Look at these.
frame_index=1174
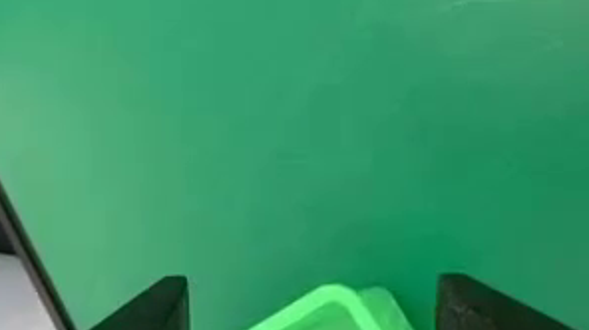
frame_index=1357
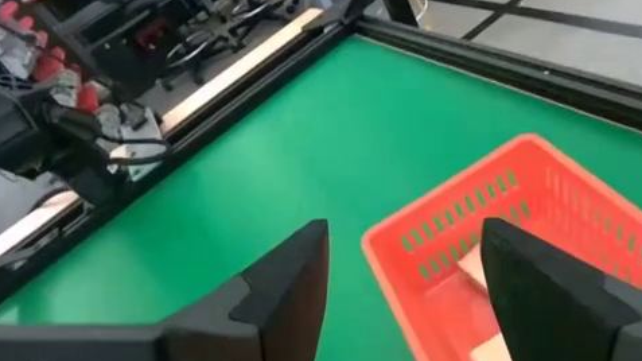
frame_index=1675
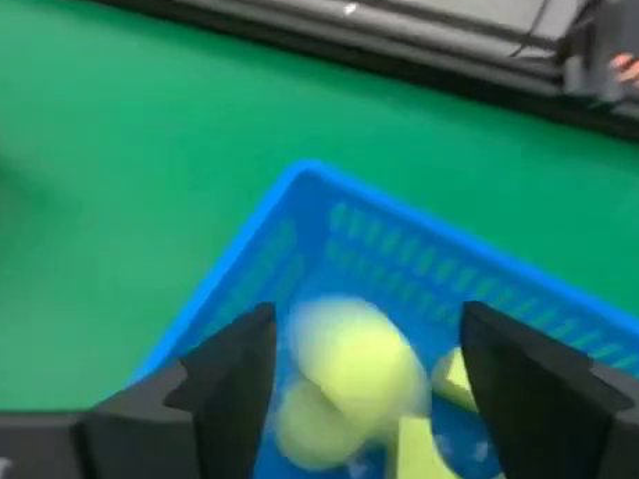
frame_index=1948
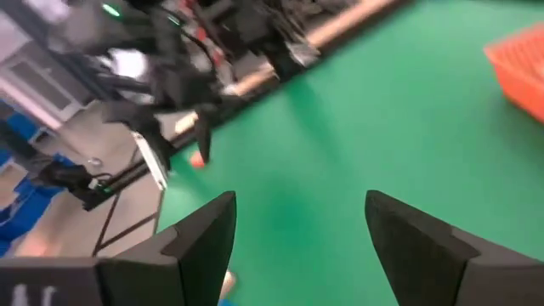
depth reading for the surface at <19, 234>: 2762 mm
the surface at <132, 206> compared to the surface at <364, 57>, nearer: the surface at <364, 57>
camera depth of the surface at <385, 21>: 590 mm
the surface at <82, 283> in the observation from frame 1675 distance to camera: 186 mm
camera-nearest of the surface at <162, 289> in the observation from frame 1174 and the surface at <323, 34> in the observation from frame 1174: the surface at <162, 289> in the observation from frame 1174
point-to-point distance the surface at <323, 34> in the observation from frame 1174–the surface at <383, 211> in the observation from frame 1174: 64 mm
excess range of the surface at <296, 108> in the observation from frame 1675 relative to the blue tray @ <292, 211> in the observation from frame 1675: 80 mm
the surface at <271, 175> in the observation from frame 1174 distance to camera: 236 mm
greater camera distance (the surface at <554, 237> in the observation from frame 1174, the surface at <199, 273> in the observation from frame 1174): the surface at <199, 273> in the observation from frame 1174
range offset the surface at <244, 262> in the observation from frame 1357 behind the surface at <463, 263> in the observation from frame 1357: 118 mm
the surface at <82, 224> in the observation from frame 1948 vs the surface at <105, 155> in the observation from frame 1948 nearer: the surface at <82, 224> in the observation from frame 1948
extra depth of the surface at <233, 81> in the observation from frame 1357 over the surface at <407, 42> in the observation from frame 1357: 130 mm
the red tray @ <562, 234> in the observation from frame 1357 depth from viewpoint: 229 mm
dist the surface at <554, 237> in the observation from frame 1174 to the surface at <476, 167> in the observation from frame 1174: 31 mm
